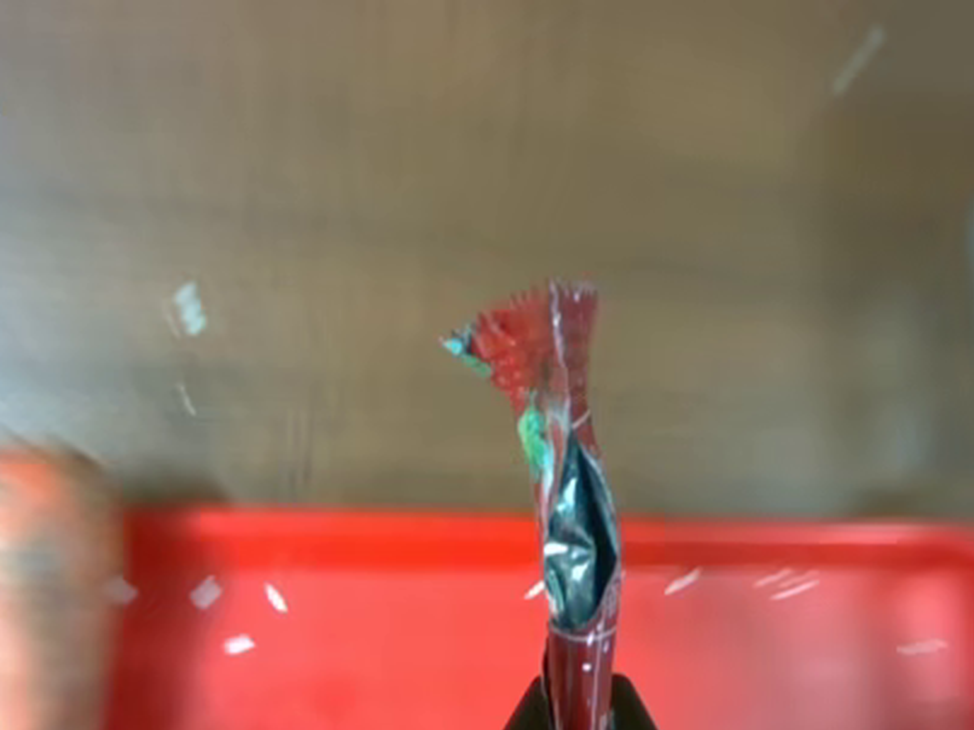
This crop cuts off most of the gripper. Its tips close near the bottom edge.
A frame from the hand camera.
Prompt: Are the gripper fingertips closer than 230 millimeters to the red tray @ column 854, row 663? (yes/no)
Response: Yes.

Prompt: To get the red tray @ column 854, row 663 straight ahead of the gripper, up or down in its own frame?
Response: Down.

